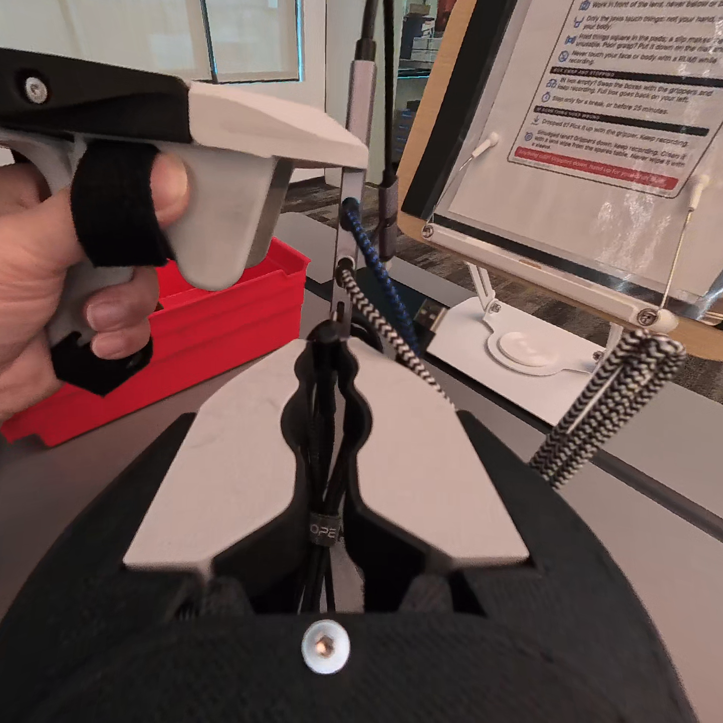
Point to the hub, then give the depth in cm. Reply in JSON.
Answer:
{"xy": [348, 245], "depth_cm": 14.3}

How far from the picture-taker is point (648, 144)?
0.970 ft

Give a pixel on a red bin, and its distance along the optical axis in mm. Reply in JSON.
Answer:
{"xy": [215, 332], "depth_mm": 378}

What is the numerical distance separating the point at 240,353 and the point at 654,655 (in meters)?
0.40

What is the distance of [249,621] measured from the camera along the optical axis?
0.05 m

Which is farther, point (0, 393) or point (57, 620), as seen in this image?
point (0, 393)

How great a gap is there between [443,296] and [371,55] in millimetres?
470

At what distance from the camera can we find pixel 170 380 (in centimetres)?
37.4

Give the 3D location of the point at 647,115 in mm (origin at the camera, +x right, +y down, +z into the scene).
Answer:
(194, -169, 295)

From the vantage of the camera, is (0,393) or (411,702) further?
(0,393)

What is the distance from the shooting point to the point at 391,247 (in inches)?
7.91

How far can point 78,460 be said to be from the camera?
32.4 cm

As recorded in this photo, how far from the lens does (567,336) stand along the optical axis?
51.3 cm

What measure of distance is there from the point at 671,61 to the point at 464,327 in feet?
0.95

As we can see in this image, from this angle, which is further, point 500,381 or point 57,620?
point 500,381

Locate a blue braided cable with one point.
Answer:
(377, 267)

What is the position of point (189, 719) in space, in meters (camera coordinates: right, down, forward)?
(-0.019, 0.039, 0.042)

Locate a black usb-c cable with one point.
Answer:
(326, 447)

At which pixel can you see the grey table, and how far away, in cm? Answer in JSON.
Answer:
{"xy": [684, 535], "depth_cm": 31.9}

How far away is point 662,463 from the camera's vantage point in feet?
1.22

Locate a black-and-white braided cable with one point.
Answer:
[380, 319]

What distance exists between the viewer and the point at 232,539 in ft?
0.21

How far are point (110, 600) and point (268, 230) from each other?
145mm
